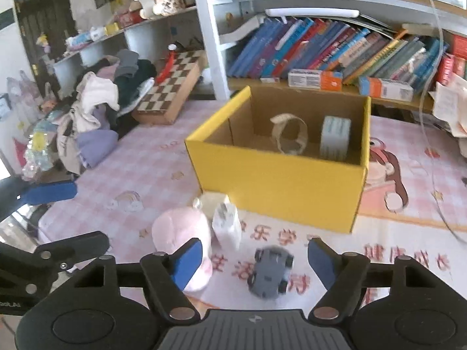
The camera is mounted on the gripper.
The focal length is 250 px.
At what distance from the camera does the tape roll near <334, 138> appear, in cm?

Estimated at 37cm.

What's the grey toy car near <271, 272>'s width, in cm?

Around 4cm, I'd say.

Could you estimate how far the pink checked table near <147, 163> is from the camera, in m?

It's about 0.51m away.

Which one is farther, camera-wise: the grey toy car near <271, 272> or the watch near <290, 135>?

The watch, by depth.

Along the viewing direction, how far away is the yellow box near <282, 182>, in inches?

Its depth is about 12in.

